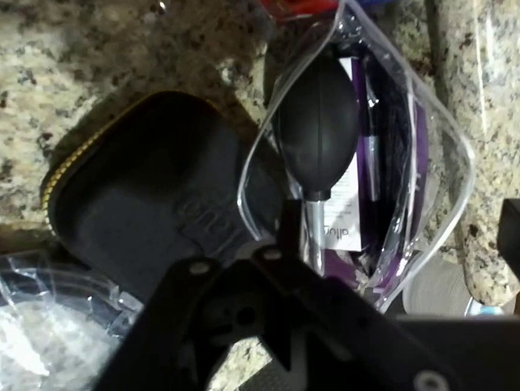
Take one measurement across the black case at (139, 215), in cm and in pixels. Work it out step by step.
Actual span ≈ 9.4 cm
Edge pixels: (81, 260), (238, 139)
Span in the image = √((238 - 81)² + (260 - 139)²) = 198 px
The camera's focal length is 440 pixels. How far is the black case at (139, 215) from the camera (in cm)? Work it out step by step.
Distance = focal length · actual span / span in the image = 440 · 9.4 / 198 = 20.9 cm
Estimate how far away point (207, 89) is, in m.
0.281
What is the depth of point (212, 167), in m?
0.227
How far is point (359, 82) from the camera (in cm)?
28.3
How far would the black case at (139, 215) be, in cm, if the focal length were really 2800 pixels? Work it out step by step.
Distance = focal length · actual span / span in the image = 2800 · 9.4 / 198 = 132.9 cm
